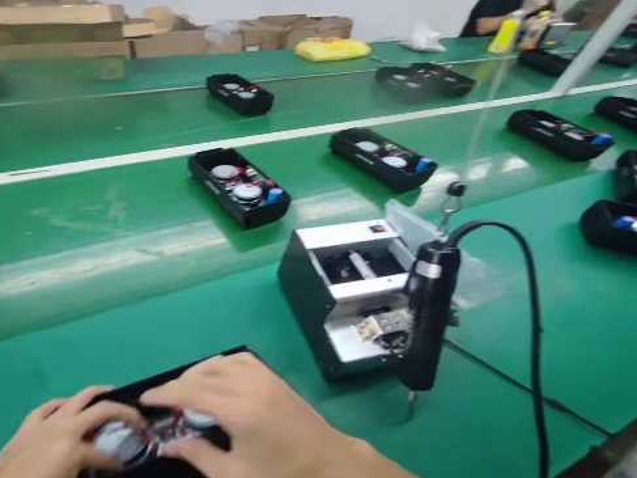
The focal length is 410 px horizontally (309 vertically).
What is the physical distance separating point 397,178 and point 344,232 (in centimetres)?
42.6

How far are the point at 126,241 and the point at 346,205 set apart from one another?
44.0cm

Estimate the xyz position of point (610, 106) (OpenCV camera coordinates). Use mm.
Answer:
(896, -556, 1387)

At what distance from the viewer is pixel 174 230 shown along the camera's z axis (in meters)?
0.666

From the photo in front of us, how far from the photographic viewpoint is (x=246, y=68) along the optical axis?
127.6 cm

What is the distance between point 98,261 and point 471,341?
522 millimetres

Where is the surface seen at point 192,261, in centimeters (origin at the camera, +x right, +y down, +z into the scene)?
(-18.4, 4.4, 59.6)

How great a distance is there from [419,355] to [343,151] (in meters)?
0.589

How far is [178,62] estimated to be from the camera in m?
1.205

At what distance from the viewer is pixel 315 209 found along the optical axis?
84.0 cm

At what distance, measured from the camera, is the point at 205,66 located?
3.998 ft

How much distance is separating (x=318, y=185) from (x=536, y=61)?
1.525 metres

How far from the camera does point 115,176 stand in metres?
0.712

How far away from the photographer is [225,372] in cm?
35.6

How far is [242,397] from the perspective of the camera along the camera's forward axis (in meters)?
0.325

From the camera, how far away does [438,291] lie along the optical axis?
17.50 inches

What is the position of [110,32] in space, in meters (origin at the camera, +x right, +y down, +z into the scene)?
(-0.542, -0.715, 0.894)

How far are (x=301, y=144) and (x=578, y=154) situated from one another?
705 millimetres
